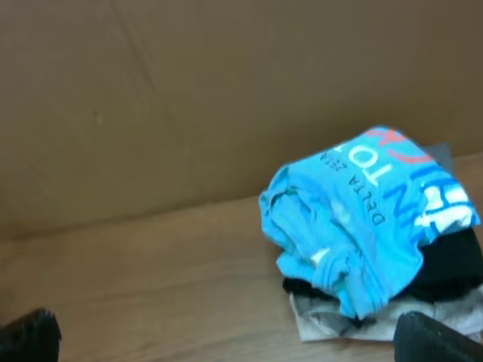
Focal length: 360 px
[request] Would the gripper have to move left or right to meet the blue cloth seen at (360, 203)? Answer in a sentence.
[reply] Aligning the TCP with the blue cloth requires a shift to the right.
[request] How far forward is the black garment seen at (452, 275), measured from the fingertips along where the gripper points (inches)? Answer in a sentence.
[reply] Moving straight along its axis, the tool tip reaches the level of the black garment seen at (452, 275) after 10 in.
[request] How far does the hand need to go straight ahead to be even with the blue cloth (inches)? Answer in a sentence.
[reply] The remaining forward travel before the fingers are even with the blue cloth is 13 in.
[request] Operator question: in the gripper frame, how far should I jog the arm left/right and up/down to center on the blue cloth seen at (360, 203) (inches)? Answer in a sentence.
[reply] To center the blue cloth seen at (360, 203) on the tool axis, the gripper moves 7 in to the right and 5 in down.
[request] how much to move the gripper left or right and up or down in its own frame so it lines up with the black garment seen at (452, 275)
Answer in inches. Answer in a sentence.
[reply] To line the gripper up with the black garment seen at (452, 275) in its own frame, it should move 10 in to the right and 7 in down.
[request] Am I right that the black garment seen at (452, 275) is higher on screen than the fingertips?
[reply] Yes.
